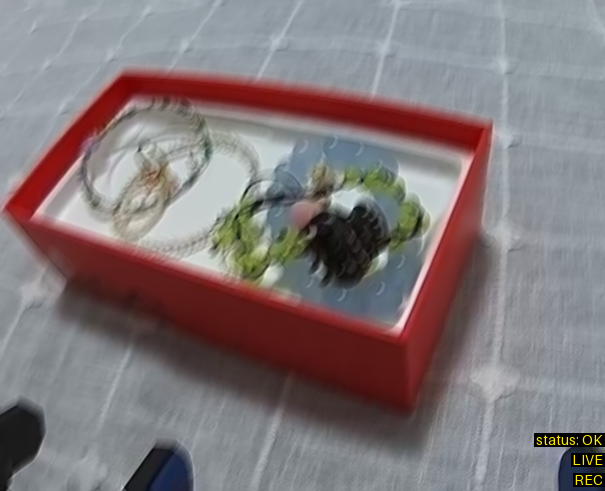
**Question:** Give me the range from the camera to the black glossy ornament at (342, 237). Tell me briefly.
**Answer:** I'd say 6.1 inches.

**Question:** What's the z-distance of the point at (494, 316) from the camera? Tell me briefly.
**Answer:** Approximately 7.8 inches.

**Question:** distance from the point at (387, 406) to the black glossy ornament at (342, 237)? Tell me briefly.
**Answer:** I get 2.6 inches.

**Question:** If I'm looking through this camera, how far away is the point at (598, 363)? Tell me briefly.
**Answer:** Around 6.9 inches.

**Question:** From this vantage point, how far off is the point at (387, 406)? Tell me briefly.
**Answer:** 7.1 inches.

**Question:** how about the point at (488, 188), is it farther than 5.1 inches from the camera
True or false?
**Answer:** True

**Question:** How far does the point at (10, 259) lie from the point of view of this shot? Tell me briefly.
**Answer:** About 10.5 inches.

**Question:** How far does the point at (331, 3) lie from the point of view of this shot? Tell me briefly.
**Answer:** Estimated at 14.7 inches.

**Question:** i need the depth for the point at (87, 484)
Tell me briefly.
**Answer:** It's roughly 7.2 inches from the lens.

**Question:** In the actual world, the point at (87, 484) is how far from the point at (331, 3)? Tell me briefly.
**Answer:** Close to 13.6 inches.

